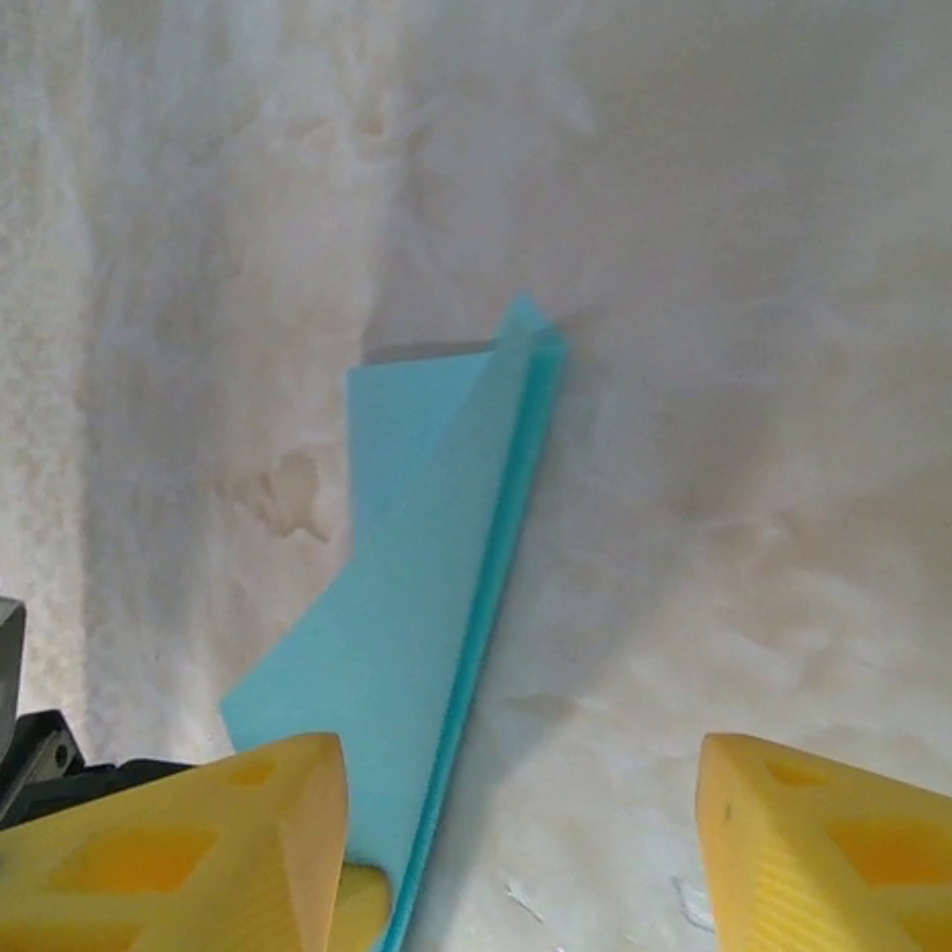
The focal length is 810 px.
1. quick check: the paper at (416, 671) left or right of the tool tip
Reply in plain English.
With the gripper as reference, the paper at (416, 671) sits to the left.
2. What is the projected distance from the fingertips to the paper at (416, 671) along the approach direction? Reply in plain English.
Depth-wise, along the approach, the paper at (416, 671) lies in front of the fingers by 7.6 cm.
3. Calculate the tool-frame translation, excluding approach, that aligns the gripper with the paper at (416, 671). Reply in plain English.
To center the paper at (416, 671) on the tool axis, the gripper moves 2.3 cm to the left and 4.8 cm down.
